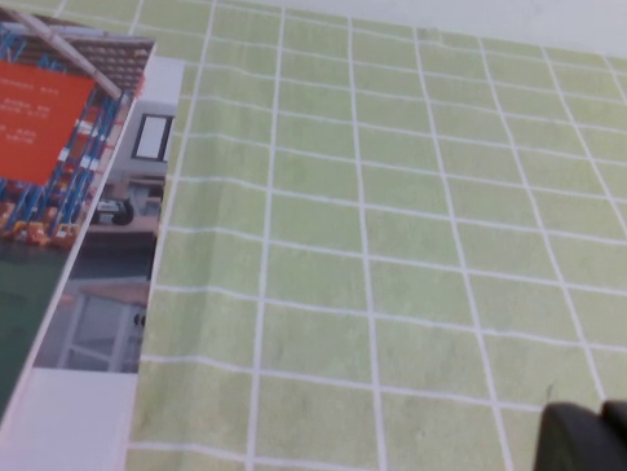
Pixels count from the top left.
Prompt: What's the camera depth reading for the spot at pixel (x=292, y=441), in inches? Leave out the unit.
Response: 11.9

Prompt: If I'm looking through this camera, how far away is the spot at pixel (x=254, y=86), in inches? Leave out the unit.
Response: 20.2

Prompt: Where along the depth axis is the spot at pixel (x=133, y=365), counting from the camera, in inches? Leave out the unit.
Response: 11.6

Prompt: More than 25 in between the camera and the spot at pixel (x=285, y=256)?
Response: no

